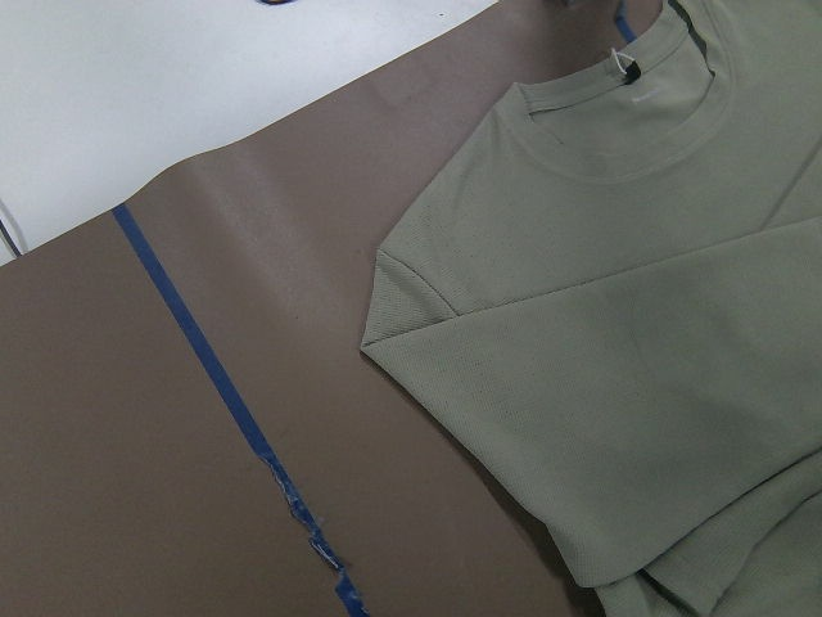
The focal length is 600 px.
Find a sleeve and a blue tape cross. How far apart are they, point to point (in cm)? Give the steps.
Sleeve: pixel (626, 399), depth ≈ 39.5 cm
Blue tape cross: pixel (347, 591), depth ≈ 35.4 cm
Offset across the image ≈ 21.0 cm
Depth offset = 39.5 - 35.4 = 4.1 cm
Total distance = √(offset across the image² + depth offset²) = √(21.0² + 4.1²) = 21.4 cm
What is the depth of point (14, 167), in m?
0.518
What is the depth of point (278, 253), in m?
0.407
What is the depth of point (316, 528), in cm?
36.1
